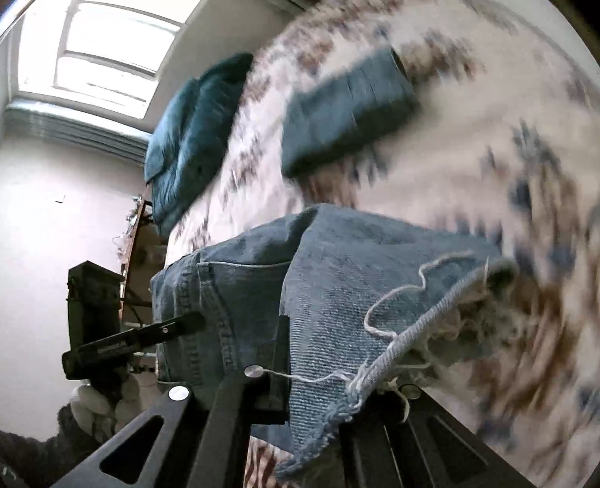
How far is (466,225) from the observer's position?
22.9cm

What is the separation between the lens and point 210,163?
33.89 inches

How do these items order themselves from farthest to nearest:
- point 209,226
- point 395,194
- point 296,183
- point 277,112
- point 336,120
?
point 209,226 > point 277,112 > point 296,183 > point 336,120 > point 395,194

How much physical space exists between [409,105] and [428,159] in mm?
94

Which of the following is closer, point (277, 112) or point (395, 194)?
point (395, 194)

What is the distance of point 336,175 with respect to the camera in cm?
40.5

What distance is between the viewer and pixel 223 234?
0.684 metres

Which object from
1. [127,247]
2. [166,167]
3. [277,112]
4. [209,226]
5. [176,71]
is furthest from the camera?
[127,247]

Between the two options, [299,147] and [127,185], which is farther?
[127,185]

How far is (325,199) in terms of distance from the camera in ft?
1.346

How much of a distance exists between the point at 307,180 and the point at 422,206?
23.8 cm

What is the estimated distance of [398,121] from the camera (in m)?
0.319

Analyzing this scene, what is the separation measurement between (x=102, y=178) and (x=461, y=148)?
2881mm

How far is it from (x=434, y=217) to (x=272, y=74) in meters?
0.870

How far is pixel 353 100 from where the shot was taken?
1.075ft

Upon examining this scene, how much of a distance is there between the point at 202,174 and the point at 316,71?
0.596 metres

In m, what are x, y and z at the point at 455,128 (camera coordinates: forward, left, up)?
(0.260, -0.215, 0.164)

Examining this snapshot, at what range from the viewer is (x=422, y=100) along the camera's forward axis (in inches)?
11.98

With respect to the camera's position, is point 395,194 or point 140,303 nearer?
point 395,194

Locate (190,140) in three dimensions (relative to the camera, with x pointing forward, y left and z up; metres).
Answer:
(0.860, 0.439, 0.430)

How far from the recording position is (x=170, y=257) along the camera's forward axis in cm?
113.0

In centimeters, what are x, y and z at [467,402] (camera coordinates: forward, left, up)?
(16.4, -17.4, -15.7)

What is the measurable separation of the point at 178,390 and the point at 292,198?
44.5cm
